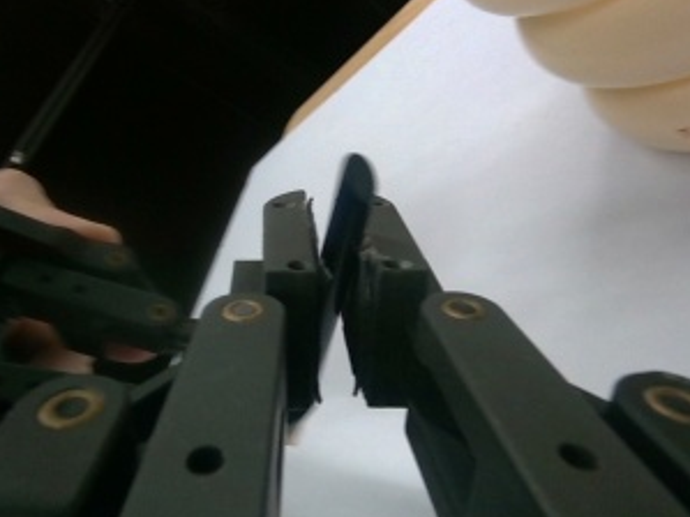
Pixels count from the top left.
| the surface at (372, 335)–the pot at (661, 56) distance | 0.098 m |
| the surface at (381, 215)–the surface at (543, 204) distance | 0.120 m |
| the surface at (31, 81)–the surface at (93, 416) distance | 1.352 m |
